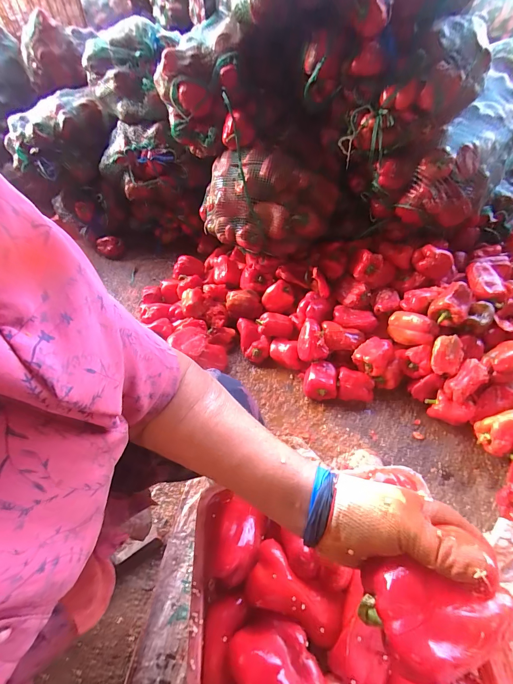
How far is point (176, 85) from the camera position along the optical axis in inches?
32.98

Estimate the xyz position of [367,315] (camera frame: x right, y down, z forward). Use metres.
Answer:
(0.329, -0.078, 0.943)

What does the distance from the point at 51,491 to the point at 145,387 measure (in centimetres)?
10.0

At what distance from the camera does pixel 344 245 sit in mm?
1031

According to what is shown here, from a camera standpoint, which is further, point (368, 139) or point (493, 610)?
point (368, 139)

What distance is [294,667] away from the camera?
0.351 m

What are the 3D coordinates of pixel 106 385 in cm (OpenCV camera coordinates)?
(-9.4, 2.7, 19.9)

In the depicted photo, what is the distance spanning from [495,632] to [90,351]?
323 mm

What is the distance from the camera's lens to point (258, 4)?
62.4cm

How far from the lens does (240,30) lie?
0.708 m

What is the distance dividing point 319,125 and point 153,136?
55.6 cm

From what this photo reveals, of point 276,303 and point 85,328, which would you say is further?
point 276,303

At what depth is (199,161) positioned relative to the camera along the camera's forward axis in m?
1.039

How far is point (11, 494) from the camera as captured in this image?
18.5 cm

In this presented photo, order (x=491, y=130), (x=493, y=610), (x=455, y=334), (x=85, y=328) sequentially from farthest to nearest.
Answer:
(x=491, y=130) > (x=455, y=334) > (x=493, y=610) > (x=85, y=328)

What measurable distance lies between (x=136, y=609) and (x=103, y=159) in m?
1.328

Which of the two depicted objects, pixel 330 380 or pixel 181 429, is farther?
pixel 330 380

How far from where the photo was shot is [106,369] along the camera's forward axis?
197 millimetres

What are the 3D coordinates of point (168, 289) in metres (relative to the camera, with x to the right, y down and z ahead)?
(-0.311, -0.184, 1.117)

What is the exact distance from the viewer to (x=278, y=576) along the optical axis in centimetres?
39.2

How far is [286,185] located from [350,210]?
24.7cm

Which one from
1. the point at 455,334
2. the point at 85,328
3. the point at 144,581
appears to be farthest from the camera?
the point at 455,334

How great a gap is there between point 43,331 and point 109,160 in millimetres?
1214
